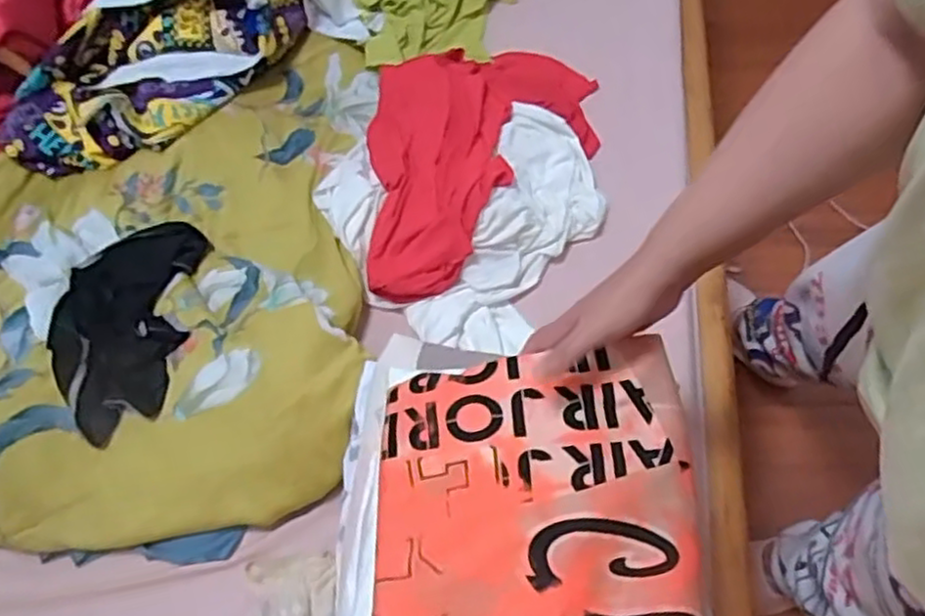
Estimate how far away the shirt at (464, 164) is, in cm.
93.5
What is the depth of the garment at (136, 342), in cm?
83.7
